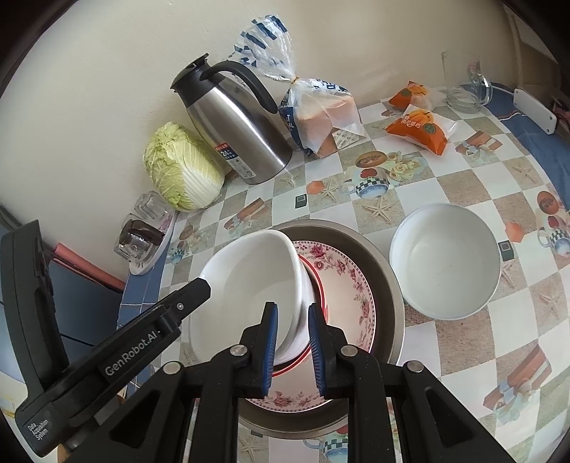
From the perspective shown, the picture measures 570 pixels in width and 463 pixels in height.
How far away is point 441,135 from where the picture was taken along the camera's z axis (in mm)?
235

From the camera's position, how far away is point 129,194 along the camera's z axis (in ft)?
1.97

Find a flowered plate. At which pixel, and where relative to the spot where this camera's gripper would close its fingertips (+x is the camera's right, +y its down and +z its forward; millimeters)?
(355, 285), offset (62, -4, 69)

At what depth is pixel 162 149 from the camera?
1.074 ft

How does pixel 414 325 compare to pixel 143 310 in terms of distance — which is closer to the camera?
pixel 414 325

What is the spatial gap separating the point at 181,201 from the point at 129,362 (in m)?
0.42

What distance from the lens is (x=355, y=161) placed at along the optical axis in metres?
0.33

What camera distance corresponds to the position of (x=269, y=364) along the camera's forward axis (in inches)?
2.91

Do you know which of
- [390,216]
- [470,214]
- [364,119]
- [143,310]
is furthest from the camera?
[143,310]

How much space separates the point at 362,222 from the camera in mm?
274

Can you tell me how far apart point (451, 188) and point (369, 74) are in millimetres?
313

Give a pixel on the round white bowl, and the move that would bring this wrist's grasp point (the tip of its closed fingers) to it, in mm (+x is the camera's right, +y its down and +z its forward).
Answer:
(445, 264), offset (163, -23, 58)

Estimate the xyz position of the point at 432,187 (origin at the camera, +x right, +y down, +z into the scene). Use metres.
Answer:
(0.194, -0.085, 0.240)

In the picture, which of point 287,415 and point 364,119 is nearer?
point 287,415

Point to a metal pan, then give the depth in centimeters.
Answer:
(389, 285), 16.9 centimeters

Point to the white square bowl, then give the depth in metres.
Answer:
[249,281], 0.201 metres

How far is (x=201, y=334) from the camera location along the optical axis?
16.6cm

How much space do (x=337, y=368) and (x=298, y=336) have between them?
0.194ft

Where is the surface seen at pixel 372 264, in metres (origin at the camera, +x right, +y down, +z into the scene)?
(0.074, 0.012, 0.186)

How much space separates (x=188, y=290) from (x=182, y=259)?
345 millimetres

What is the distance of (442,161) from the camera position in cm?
24.4
